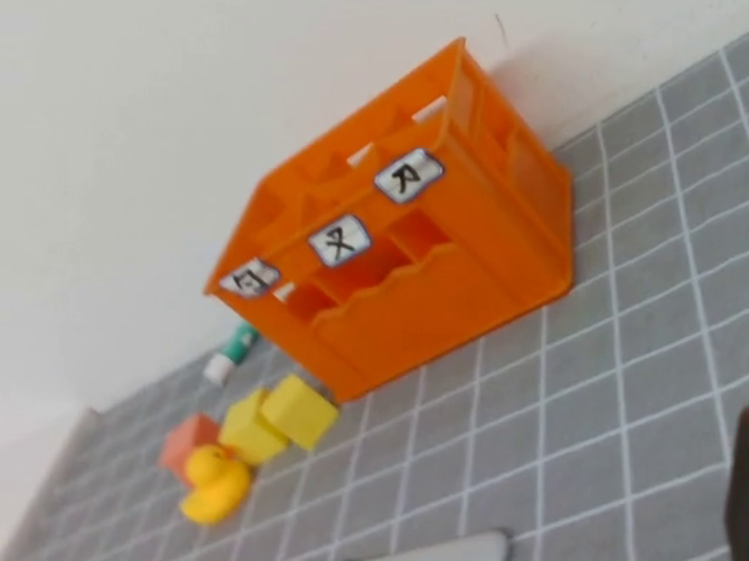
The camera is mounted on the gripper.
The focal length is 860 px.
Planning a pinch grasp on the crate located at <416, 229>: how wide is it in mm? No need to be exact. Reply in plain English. 221 mm, roughly.
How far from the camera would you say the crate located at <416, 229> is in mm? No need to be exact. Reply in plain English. Its depth is about 504 mm.
